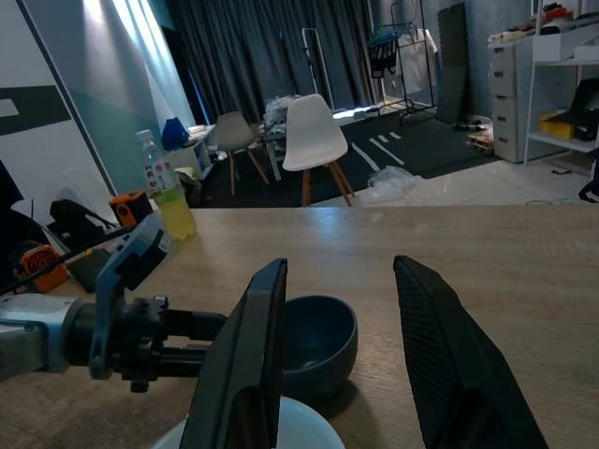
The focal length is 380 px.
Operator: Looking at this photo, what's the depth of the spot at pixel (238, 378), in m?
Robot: 0.067 metres
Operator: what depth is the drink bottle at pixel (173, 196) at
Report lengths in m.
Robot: 0.711 metres
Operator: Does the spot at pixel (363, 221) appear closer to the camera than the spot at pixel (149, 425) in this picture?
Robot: no
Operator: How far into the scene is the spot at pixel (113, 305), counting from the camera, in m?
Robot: 0.284 metres
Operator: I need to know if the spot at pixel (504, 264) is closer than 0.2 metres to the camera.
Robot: no
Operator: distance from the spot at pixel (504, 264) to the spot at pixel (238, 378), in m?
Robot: 0.410 metres
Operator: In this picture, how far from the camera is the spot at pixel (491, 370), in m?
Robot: 0.067 metres
